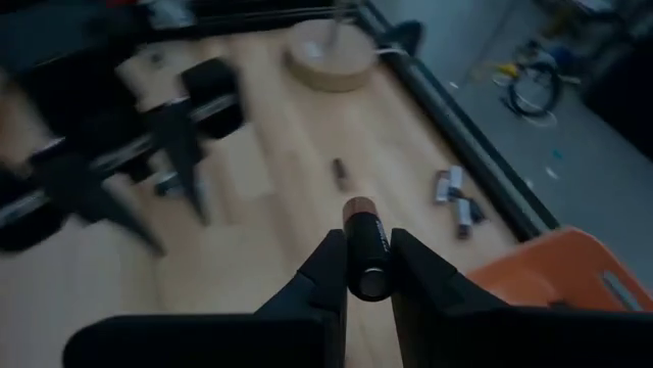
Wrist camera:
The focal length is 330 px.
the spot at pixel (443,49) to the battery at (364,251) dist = 2374 mm
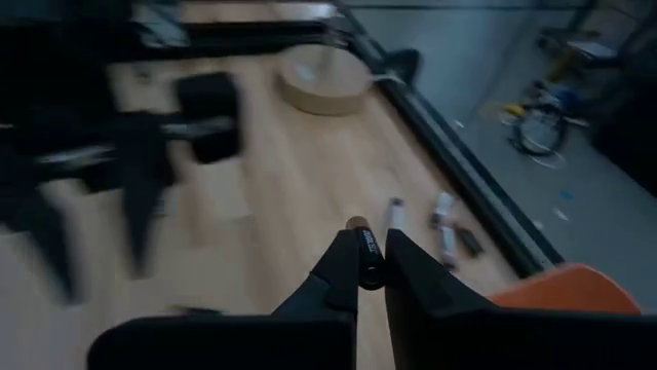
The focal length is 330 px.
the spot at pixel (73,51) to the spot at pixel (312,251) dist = 246 mm
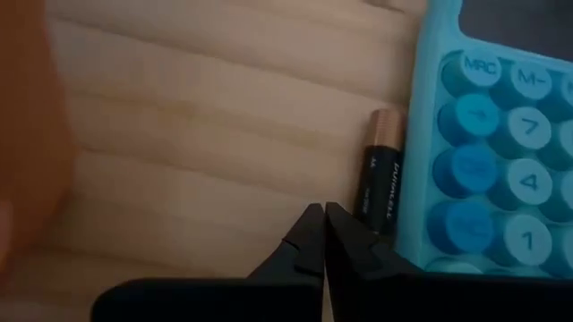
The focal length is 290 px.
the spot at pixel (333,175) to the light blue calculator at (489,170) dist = 53 mm
